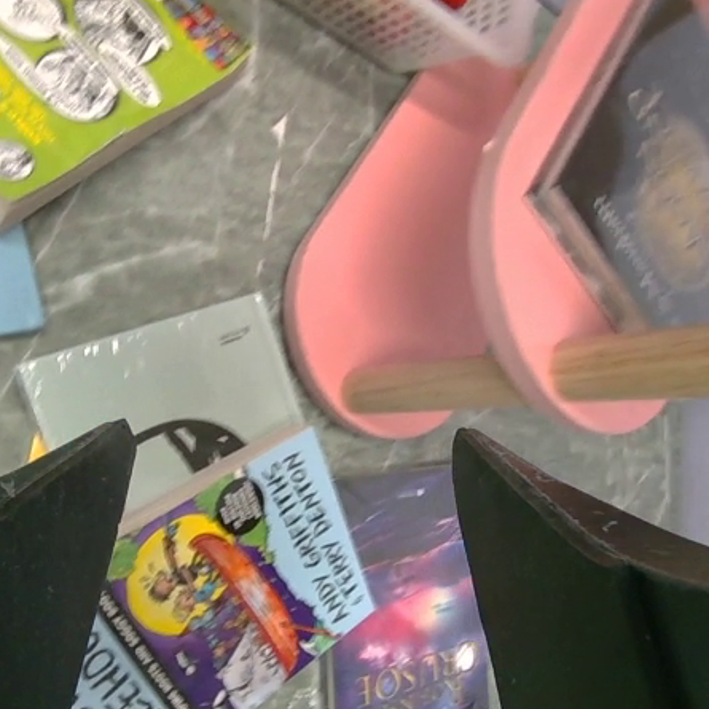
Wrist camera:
1. How far should the hand move laterally to line up with the purple book located at 410,673, in cm?
7.5 to the right
2. how far from the lime-green book located at 21,82 are the gripper tips right now
Report lengths in cm.
27.2
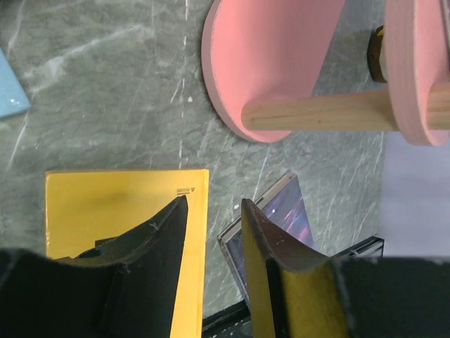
3. How far should the hand move laterally to line up with the yellow book located at 93,205, in cm?
9.9 to the left
